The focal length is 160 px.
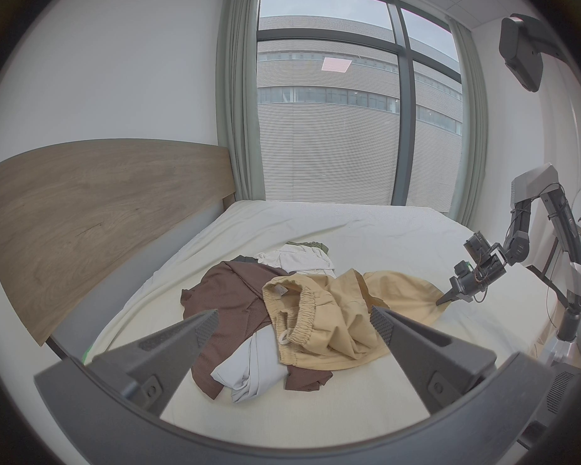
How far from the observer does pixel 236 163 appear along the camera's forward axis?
4.140 feet

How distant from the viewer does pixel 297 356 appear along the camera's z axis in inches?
9.88

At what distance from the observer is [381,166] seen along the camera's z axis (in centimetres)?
140.0

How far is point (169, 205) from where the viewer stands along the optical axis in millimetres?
604

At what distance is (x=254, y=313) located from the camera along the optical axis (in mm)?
346

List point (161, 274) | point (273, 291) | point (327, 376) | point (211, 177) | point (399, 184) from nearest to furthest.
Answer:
point (327, 376), point (273, 291), point (161, 274), point (211, 177), point (399, 184)

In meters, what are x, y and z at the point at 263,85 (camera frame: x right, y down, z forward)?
(-0.244, -1.313, 1.128)

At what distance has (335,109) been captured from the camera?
120.4 cm

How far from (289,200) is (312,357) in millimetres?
1390

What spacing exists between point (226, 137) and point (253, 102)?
35.8 centimetres

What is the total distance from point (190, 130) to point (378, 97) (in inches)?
63.99

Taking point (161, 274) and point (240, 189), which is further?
point (240, 189)

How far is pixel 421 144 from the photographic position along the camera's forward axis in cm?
118.4

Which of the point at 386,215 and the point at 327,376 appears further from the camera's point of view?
the point at 386,215

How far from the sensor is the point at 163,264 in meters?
0.53

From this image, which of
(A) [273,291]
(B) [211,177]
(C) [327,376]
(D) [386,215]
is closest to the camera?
(C) [327,376]

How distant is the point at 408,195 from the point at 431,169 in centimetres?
39.4

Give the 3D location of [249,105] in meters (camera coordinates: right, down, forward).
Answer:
(-0.322, -0.978, 1.033)

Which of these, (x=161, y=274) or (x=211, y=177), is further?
(x=211, y=177)

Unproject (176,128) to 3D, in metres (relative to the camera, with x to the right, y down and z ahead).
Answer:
(-0.620, -0.565, 0.673)

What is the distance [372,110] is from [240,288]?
1746 millimetres

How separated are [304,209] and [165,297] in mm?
994

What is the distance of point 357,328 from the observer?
0.834 ft
